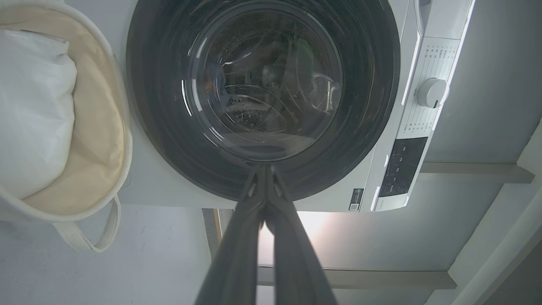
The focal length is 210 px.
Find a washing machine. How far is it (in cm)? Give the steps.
Pixel: (298, 84)
Edges: (131, 106), (442, 106)
Size in the image = 442 - 131 = 311 px
True size: about 64.4 cm
Distance from the camera = focal length * true size / size in the image = 210 * 64.4 / 311 = 43.5 cm
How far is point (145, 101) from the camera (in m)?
0.394
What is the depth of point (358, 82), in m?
0.394
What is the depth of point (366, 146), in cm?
41.8
